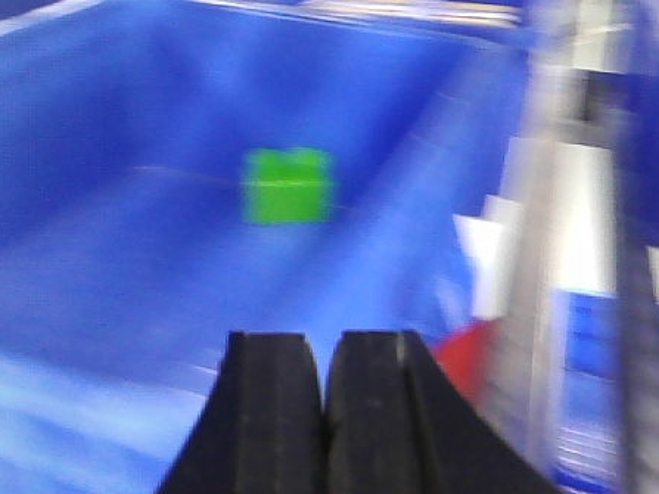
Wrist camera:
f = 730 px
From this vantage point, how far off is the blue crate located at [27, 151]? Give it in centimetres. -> roughly 50.6 cm
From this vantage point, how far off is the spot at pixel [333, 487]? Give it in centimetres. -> roughly 8.4 cm
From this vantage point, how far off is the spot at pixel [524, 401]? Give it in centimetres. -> roughly 44.9 cm
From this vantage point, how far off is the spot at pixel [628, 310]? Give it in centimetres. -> roughly 50.2 cm
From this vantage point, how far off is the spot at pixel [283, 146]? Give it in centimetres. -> roughly 58.8 cm
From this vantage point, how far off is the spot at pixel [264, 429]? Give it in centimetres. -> roughly 9.3 cm
